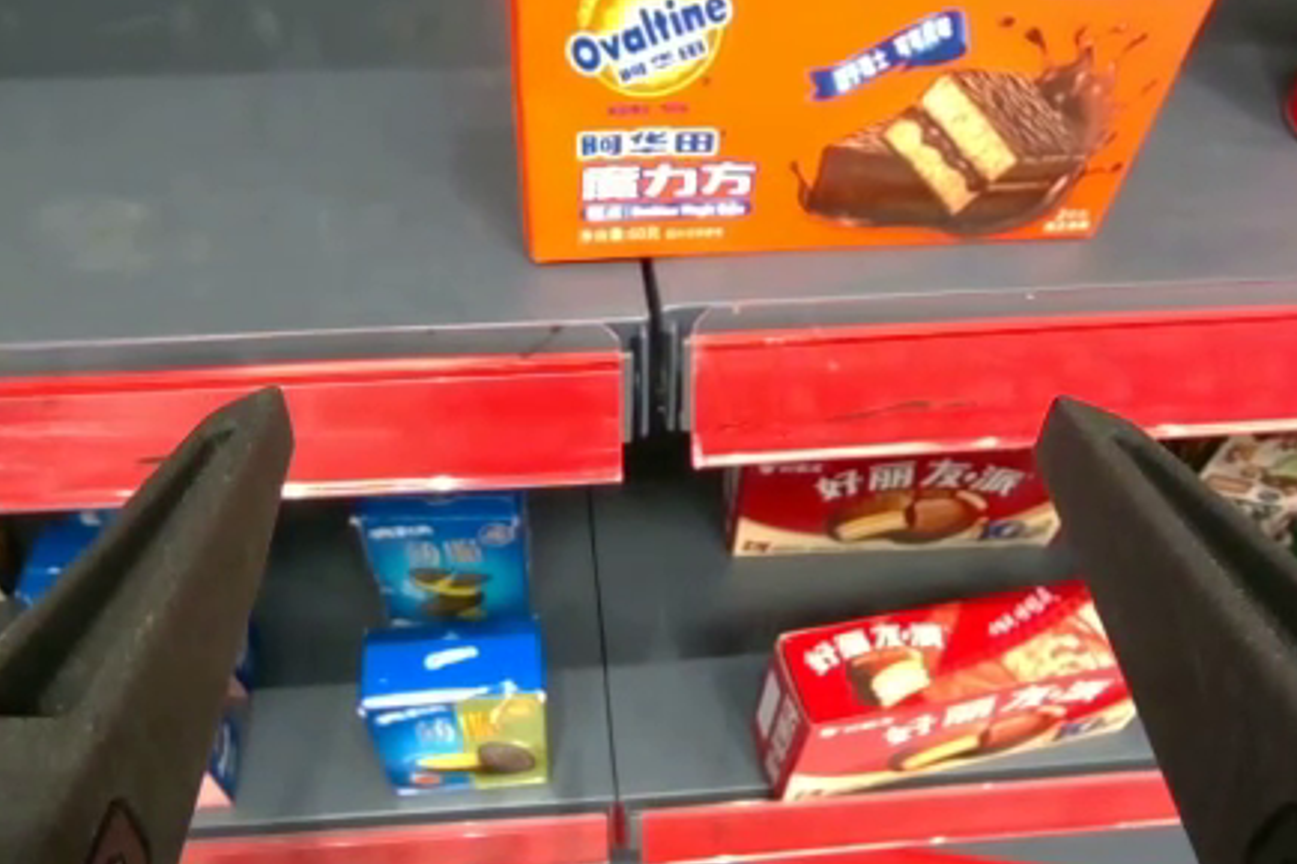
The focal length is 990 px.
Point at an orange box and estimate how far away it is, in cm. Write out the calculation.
Position in the image: (850, 82)
Endpoints: (518, 88), (1167, 88)
Apparent size = 1167 - 518 = 649 px
Actual size ~ 17.4 cm
Distance from the camera = focal length * actual size / apparent size = 990 * 17.4 / 649 = 26.5 cm
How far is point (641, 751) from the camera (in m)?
0.58
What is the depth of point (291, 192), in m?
0.32
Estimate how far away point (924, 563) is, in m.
0.66
